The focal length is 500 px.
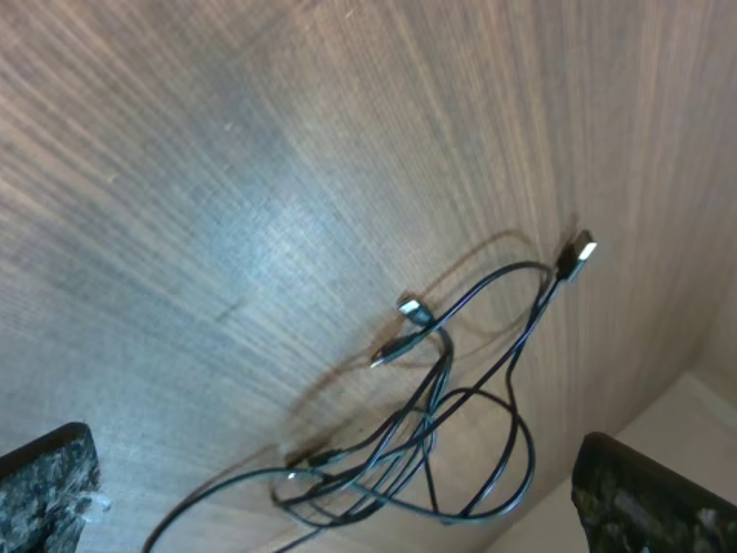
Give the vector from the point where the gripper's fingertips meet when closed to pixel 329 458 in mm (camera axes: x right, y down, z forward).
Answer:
(-16, 69, 187)

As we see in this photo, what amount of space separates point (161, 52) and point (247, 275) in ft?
0.251

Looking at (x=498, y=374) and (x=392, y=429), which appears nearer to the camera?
(x=392, y=429)

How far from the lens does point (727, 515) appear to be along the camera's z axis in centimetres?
6.5

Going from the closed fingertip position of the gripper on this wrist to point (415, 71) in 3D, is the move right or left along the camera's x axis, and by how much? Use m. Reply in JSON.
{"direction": "right", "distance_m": 0.021}

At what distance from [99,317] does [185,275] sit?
1.09 inches

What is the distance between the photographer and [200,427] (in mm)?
204

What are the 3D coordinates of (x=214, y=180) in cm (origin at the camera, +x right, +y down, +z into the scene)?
(-4.4, -2.7, 14.0)

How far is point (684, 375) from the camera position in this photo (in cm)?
85.1

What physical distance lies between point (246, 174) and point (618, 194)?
0.232 m

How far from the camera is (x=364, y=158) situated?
0.549 feet

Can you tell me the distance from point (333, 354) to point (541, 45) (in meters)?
0.149

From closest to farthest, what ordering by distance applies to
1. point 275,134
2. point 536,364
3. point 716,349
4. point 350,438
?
point 275,134
point 350,438
point 536,364
point 716,349

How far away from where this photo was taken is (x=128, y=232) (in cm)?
13.4

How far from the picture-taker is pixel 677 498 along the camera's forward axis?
0.071 meters

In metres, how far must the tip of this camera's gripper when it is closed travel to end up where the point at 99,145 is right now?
0.091

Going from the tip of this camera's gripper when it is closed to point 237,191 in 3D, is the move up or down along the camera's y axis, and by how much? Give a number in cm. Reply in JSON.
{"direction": "up", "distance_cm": 5.9}

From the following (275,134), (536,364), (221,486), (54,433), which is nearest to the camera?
(54,433)

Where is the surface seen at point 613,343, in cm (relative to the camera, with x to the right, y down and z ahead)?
(23.1, 6.3, 48.2)

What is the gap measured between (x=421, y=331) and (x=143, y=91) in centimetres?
17.9

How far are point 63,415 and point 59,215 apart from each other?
0.251 ft

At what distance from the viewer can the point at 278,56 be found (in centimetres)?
12.9

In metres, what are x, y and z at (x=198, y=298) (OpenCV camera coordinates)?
(-0.056, 0.007, 0.162)

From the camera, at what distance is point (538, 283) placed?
0.305 metres

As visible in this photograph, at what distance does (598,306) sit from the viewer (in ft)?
1.284

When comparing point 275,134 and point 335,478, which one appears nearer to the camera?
point 275,134
